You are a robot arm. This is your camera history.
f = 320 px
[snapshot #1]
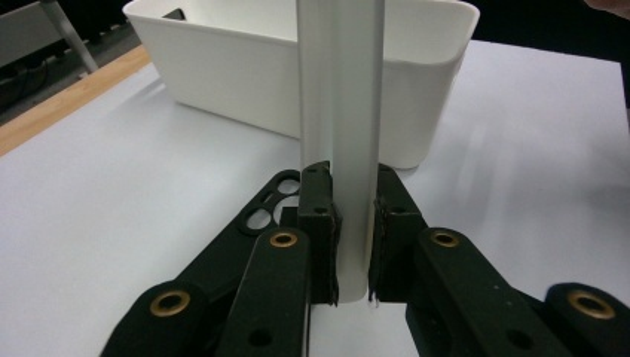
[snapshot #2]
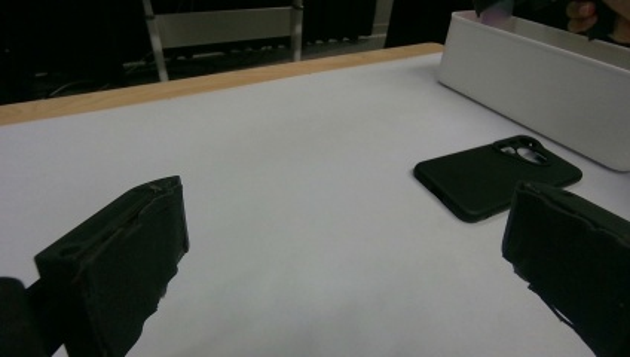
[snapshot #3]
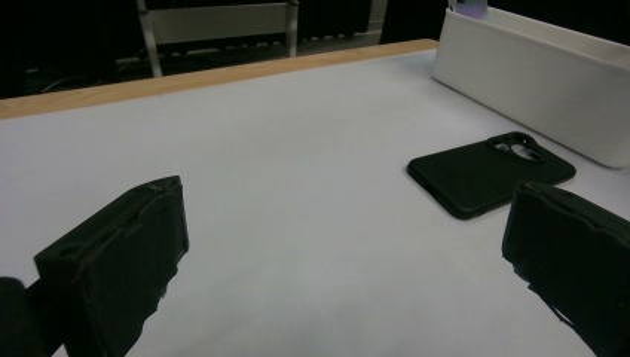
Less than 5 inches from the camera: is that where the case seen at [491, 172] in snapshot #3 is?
Nope.
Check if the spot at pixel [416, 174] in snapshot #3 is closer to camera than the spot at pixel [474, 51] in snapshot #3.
Yep.
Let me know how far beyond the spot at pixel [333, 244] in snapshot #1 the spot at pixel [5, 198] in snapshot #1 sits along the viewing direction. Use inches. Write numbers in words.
Seven inches.
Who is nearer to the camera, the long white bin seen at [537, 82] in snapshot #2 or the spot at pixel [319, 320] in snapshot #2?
The spot at pixel [319, 320] in snapshot #2.
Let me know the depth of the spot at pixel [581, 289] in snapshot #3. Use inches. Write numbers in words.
Three inches.
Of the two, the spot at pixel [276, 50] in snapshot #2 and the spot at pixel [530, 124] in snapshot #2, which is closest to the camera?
The spot at pixel [530, 124] in snapshot #2.
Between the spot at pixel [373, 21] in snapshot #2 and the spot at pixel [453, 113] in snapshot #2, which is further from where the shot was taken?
The spot at pixel [373, 21] in snapshot #2.
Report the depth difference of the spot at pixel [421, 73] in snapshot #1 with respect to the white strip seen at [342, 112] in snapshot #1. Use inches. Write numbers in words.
Four inches.
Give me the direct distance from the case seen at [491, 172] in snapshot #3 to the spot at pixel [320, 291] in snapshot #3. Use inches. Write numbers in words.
Eight inches.
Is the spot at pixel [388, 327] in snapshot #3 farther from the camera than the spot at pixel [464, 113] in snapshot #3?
Nope.
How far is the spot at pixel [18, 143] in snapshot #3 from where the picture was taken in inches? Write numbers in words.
Eleven inches.
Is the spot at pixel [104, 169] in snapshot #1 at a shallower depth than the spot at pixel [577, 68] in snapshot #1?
Yep.
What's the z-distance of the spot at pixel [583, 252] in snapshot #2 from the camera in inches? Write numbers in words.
Three inches.
